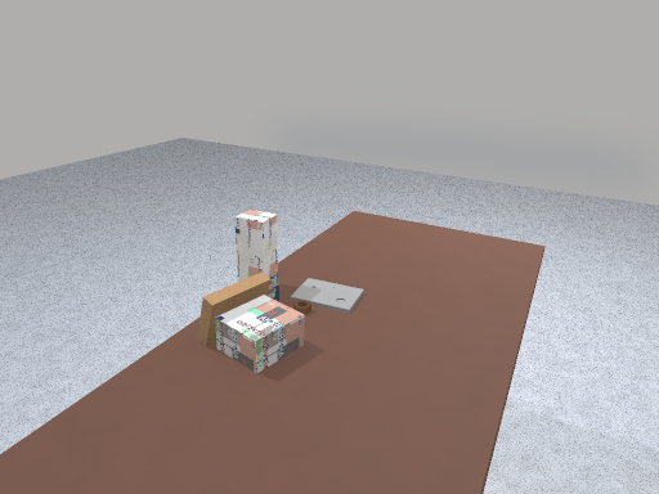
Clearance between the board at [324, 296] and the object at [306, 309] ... 14 mm
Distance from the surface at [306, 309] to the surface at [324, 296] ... 74 mm
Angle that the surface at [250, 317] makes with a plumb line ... 90 degrees
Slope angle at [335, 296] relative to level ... 2 degrees
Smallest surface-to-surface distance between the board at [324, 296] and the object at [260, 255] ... 51 mm
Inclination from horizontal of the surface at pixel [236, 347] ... 90 degrees
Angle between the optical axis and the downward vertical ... 67 degrees
